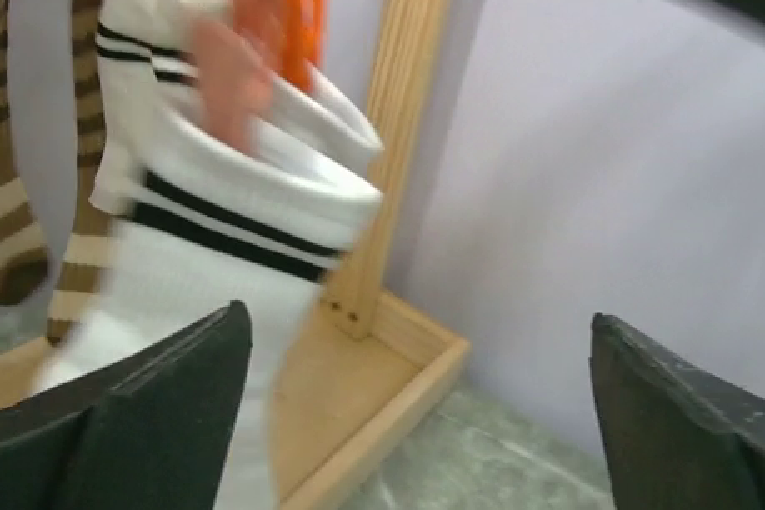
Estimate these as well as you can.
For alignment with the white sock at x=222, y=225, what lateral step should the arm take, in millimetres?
68 millimetres to the left
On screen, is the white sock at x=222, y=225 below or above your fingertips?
above
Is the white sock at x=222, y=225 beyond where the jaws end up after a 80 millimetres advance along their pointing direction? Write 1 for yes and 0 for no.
0
